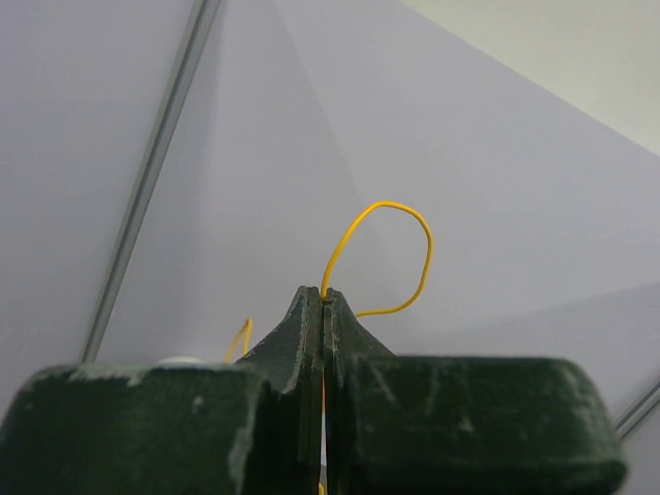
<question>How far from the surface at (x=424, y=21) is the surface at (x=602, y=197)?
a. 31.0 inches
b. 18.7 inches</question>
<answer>b. 18.7 inches</answer>
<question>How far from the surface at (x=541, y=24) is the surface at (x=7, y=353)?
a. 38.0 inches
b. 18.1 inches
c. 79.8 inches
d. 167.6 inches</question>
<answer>a. 38.0 inches</answer>
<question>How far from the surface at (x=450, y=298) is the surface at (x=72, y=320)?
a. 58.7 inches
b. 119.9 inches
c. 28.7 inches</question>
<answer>c. 28.7 inches</answer>
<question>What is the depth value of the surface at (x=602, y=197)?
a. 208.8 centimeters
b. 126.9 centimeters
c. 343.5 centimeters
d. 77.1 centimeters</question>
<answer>d. 77.1 centimeters</answer>
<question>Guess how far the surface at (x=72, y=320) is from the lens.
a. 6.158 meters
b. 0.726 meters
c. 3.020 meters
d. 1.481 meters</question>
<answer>b. 0.726 meters</answer>
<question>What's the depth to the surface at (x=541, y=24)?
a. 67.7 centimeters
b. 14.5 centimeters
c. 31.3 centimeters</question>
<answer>a. 67.7 centimeters</answer>
